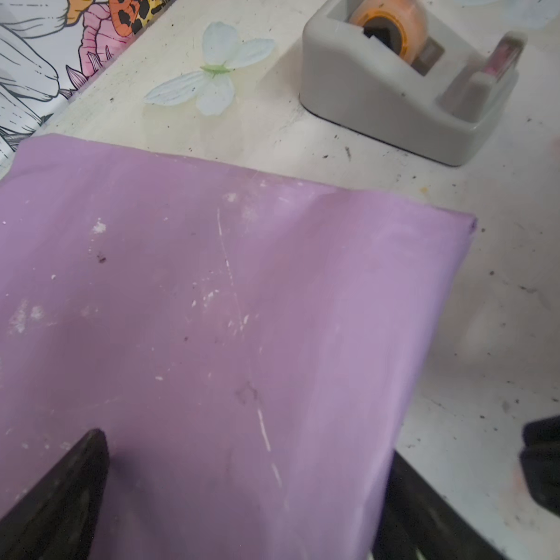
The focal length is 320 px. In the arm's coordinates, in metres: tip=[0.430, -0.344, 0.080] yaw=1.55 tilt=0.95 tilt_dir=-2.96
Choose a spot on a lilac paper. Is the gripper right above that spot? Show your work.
Lilac paper: at (193, 306)
Spot straight below the gripper: (231, 452)
Gap right in the image ≈ -0.012 m
Gap up in the image ≈ 0.042 m
Image right, in the arm's axes = (cos(yaw), sin(yaw)) = (cos(1.55), sin(1.55)) = (0.021, 1.000)
Image up, in the arm's axes = (-sin(yaw), cos(yaw)) = (-1.000, 0.021)
Move = gap right · image right + gap up · image up = -0.012 · (0.021, 1.000) + 0.042 · (-1.000, 0.021) = (-0.042, -0.011) m
Goal = tip + move = (0.430, -0.344) + (-0.042, -0.011) = (0.388, -0.355) m
Distance to move = √((-0.042)² + (-0.011)²) = 0.043 m
Lined up (within 0.02 m)? 0.043 ≥ 0.02, so no
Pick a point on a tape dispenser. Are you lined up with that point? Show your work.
Tape dispenser: at (398, 80)
Spot straight below the gripper: (231, 452)
Gap right in the image ≈ 0.088 m
Gap up in the image ≈ 0.167 m
Image right, in the arm's axes = (cos(yaw), sin(yaw)) = (cos(1.55), sin(1.55)) = (0.021, 1.000)
Image up, in the arm's axes = (-sin(yaw), cos(yaw)) = (-1.000, 0.021)
Move = gap right · image right + gap up · image up = 0.088 · (0.021, 1.000) + 0.167 · (-1.000, 0.021) = (-0.165, 0.092) m
Goal = tip + move = (0.430, -0.344) + (-0.165, 0.092) = (0.265, -0.252) m
Distance to move = √((-0.165)² + 0.092²) = 0.189 m
Lined up (within 0.02 m)? 0.189 ≥ 0.02, so no
